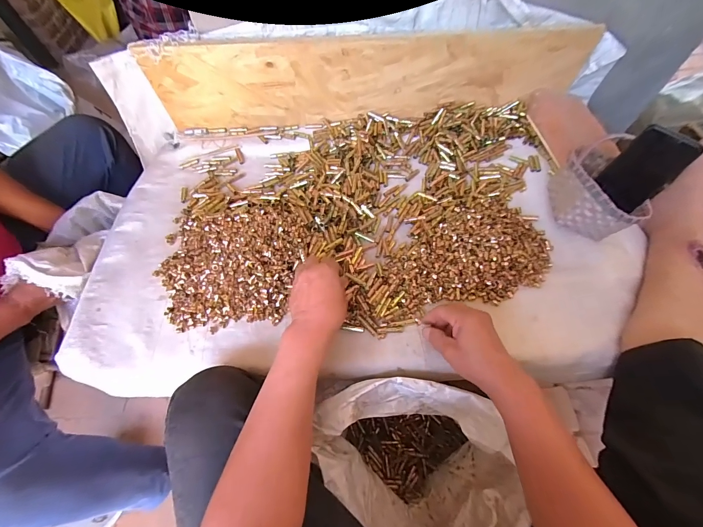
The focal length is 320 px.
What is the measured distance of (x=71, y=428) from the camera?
2.740 feet

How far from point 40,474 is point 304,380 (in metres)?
0.419

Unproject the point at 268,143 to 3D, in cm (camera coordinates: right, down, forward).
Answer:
(-19.5, -28.3, 74.5)

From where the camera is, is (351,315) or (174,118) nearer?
(351,315)

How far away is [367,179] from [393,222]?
0.122 meters

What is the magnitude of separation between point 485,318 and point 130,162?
0.901m

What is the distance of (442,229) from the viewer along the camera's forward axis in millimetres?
578

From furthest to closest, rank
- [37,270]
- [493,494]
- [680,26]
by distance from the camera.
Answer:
[680,26]
[37,270]
[493,494]

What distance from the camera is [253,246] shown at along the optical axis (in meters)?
0.535

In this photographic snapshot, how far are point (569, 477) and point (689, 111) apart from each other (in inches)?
53.52

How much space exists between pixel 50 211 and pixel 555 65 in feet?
3.758

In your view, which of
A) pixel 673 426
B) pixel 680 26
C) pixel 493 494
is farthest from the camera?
pixel 680 26

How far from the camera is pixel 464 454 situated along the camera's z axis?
0.646 m

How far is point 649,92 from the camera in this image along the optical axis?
71.9 cm

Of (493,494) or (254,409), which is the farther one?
(493,494)

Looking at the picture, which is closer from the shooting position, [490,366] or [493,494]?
[490,366]

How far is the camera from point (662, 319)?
17.79 inches

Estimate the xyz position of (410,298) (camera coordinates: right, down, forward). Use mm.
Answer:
(95, 57, 512)

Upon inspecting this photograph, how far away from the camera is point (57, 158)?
0.712 m

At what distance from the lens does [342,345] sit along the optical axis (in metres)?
0.491

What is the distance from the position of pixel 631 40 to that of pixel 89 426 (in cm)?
155.2

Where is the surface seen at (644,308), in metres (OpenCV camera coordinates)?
(0.443, 0.068, 0.480)

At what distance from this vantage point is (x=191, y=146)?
2.490 feet
